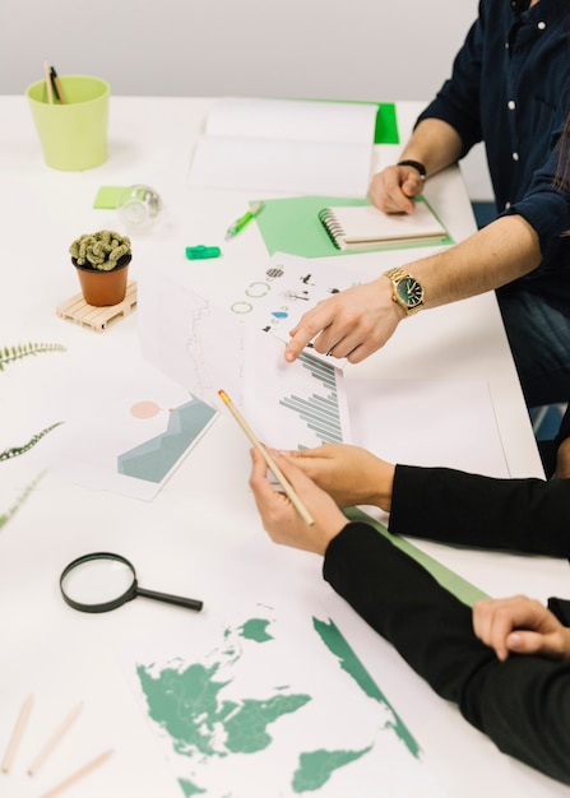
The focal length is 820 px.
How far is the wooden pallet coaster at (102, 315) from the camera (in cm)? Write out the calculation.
Opposite edges: (58, 316), (137, 297)
Actual size across the line of sight ≈ 12.5 cm
Size in pixels = √((137 − 58)² + (316 − 297)²) = 81 px
Distance = focal length × actual size ÷ size in pixels = 820 × 12.5 ÷ 81 = 126.5 cm
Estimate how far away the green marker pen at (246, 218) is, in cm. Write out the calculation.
Opposite edges: (261, 201), (225, 239)
Actual size across the line of sight ≈ 9.6 cm
Size in pixels = √((261 − 225)² + (239 − 201)²) = 52 px
Distance = focal length × actual size ÷ size in pixels = 820 × 9.6 ÷ 52 = 151.4 cm
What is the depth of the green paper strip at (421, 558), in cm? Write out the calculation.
Opposite edges: (346, 509), (478, 600)
Actual size across the line of sight ≈ 17.6 cm
Size in pixels = √((478 − 346)² + (600 − 509)²) = 160 px
Distance = focal length × actual size ÷ size in pixels = 820 × 17.6 ÷ 160 = 90.2 cm
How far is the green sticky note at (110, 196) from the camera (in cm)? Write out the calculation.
Opposite edges: (93, 207), (127, 188)
Actual size across the line of sight ≈ 7.4 cm
Size in pixels = √((127 − 93)² + (207 − 188)²) = 39 px
Distance = focal length × actual size ÷ size in pixels = 820 × 7.4 ÷ 39 = 155.6 cm
